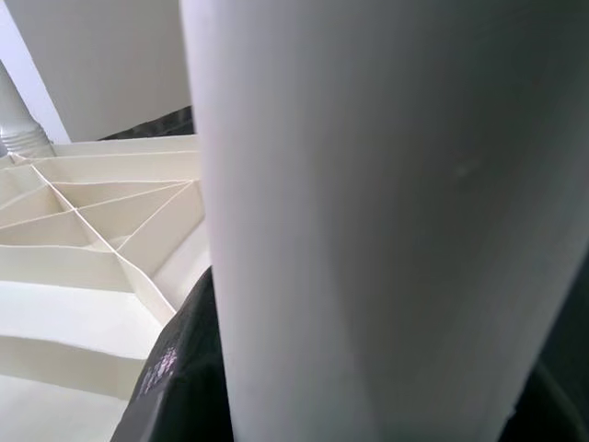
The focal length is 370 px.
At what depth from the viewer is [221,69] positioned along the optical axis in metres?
0.05

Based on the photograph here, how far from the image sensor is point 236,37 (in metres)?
0.04

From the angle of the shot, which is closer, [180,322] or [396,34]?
[396,34]

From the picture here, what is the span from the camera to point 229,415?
0.06 meters

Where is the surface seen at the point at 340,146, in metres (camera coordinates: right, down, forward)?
(0.006, -0.008, 0.044)

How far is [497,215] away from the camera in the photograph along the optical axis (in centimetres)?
4.6

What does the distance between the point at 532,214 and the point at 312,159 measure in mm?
29

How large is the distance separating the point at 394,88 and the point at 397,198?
1.3cm

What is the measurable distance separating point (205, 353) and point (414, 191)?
41mm

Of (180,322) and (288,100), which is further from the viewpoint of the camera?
(180,322)

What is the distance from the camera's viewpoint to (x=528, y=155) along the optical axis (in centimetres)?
4.3

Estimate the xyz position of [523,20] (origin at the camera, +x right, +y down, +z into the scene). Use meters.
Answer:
(0.024, -0.020, 0.038)

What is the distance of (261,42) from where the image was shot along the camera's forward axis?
0.04 meters

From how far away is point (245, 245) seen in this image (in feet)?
0.18

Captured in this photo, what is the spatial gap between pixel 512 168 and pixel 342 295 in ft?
0.09

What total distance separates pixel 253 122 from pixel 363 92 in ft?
0.05

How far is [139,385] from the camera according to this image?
0.06 m

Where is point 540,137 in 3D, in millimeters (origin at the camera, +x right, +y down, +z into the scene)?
(29, -9, 43)

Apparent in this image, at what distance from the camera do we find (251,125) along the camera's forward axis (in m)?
0.05
